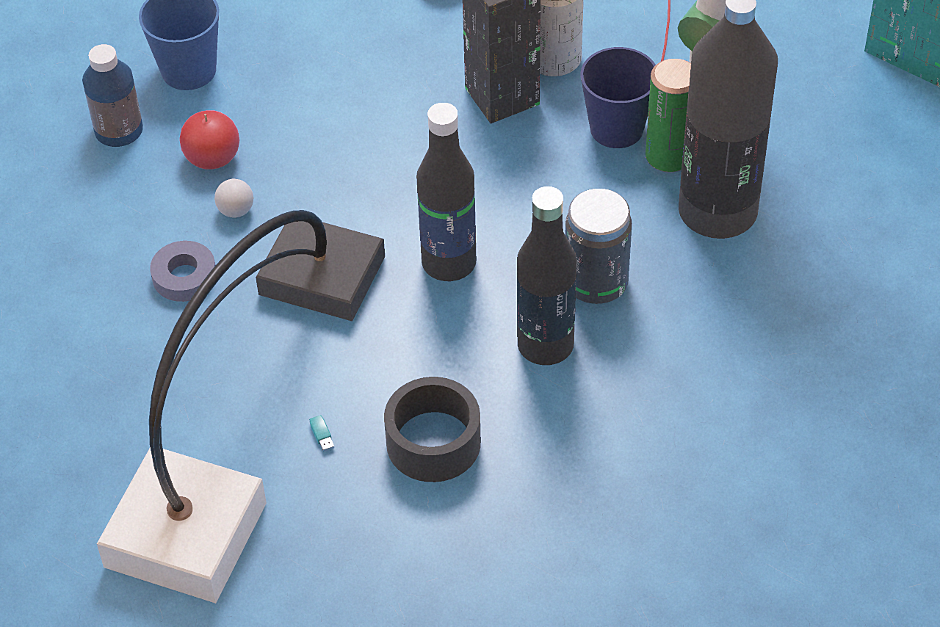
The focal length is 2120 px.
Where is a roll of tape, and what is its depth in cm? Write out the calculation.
Pixel: (176, 259)
Opposite edges: (159, 294), (197, 242)
Size in pixels = √((197 - 159)² + (294 - 242)²) = 64 px
True size ≈ 7.3 cm
Distance = focal length × true size / size in pixels = 2120 × 7.3 / 64 = 241.8 cm
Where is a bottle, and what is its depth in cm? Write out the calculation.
Pixel: (446, 200)
Opposite edges: (417, 193), (473, 190)
Size in pixels = √((473 - 417)² + (193 - 190)²) = 56 px
True size ≈ 5.9 cm
Distance = focal length × true size / size in pixels = 2120 × 5.9 / 56 = 223.4 cm
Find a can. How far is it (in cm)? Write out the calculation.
Pixel: (667, 114)
Opposite edges: (648, 113), (685, 116)
Size in pixels = √((685 - 648)² + (116 - 113)²) = 37 px
True size ≈ 4.1 cm
Distance = focal length × true size / size in pixels = 2120 × 4.1 / 37 = 234.9 cm
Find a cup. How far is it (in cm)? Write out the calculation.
Pixel: (617, 95)
Opposite edges: (606, 146), (621, 46)
Size in pixels = √((621 - 606)² + (146 - 46)²) = 101 px
True size ≈ 11.3 cm
Distance = focal length × true size / size in pixels = 2120 × 11.3 / 101 = 237.2 cm
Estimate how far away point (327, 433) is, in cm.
215.4
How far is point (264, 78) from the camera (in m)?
2.479
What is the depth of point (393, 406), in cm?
212.6
